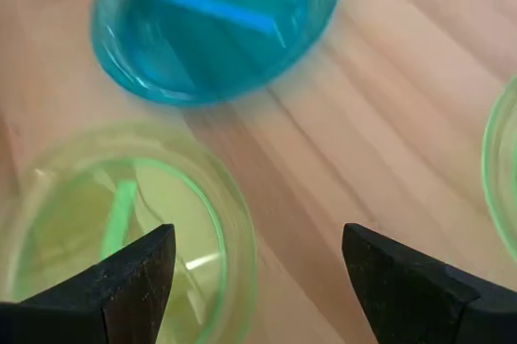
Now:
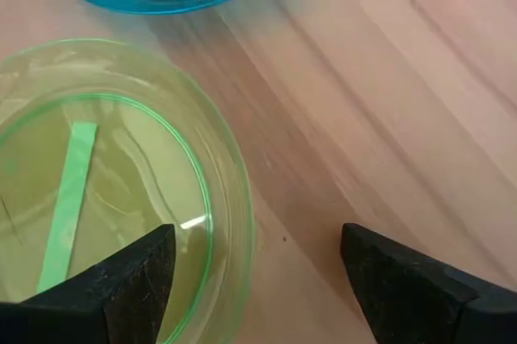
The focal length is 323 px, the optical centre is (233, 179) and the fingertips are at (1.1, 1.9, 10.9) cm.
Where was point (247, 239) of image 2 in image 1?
[251, 271]
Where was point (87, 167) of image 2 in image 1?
[128, 211]
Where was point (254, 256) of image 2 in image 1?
[257, 284]
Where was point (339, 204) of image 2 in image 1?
[324, 248]
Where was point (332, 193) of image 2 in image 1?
[317, 240]
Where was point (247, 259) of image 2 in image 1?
[252, 288]
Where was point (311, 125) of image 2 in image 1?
[299, 186]
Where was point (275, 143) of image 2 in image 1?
[273, 199]
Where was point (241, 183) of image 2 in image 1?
[247, 227]
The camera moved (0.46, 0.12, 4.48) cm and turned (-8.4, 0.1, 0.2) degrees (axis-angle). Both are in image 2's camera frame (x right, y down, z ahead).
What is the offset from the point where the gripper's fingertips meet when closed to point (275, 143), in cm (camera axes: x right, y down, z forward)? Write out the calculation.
Same point in image 1: (273, 199)
Lens distortion: small
With the camera's turn undone = (273, 199) rotated by (8.4, -0.1, -0.2) degrees = (272, 151)
Shift in y = 151 - 143 = 8 px, too small to triangulate
Depth ~ 11.9 cm
Right of the camera = (x - centre x) * depth / focal length = (275 - 233) * 11.9 / 323 = 1.5 cm
Down from the camera = (y - centre y) * depth / focal length = (143 - 179) * 11.9 / 323 = -1.3 cm
From the fingertips = (right, down, depth) - fingertips = (1.5, -1.3, 11.9) - (1.1, 1.9, 10.9) = (0.4, -3.2, 1.0) cm
If I closed now, would that point be between the fingertips? no
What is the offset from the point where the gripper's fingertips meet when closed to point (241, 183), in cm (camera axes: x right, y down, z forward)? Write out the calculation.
Same point in image 1: (247, 227)
Lens distortion: small
With the camera's turn undone = (247, 227) rotated by (8.4, -0.1, -0.2) degrees = (246, 179)
Shift in x = 246 - 241 = 5 px, too small to triangulate
Depth ~ 11.9 cm
Right of the camera = (x - centre x) * depth / focal length = (241 - 233) * 11.9 / 323 = 0.3 cm
Down from the camera = (y - centre y) * depth / focal length = (183 - 179) * 11.9 / 323 = 0.1 cm
From the fingertips = (right, down, depth) - fingertips = (0.3, 0.1, 11.9) - (1.1, 1.9, 10.9) = (-0.8, -1.8, 1.0) cm
If I closed now, would that point be between the fingertips? no
